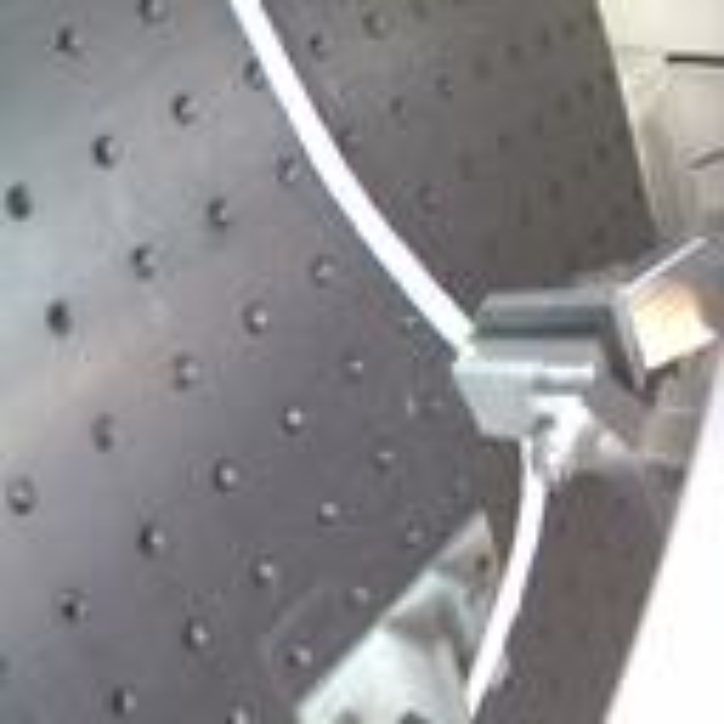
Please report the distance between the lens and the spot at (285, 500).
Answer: 16.9 cm
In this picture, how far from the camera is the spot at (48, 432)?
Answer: 13.2 cm
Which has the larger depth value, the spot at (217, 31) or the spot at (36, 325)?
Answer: The spot at (217, 31)
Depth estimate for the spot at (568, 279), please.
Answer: 24.7 cm
